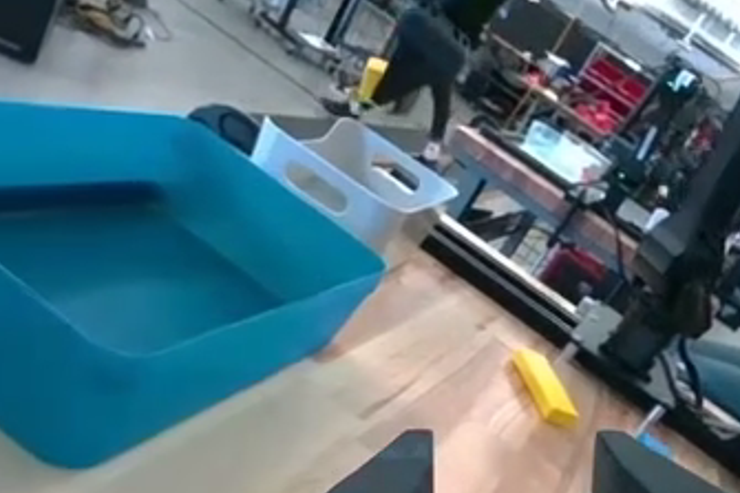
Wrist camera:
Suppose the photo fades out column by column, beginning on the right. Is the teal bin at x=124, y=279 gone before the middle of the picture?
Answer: no
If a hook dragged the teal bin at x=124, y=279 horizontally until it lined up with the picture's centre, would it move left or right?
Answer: right
